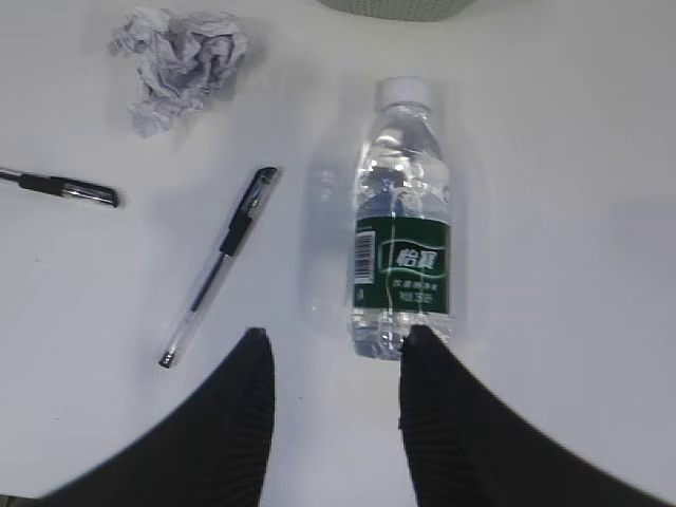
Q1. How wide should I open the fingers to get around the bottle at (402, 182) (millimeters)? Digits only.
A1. 57

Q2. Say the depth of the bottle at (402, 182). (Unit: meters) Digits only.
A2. 0.314

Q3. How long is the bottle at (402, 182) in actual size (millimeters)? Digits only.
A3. 176

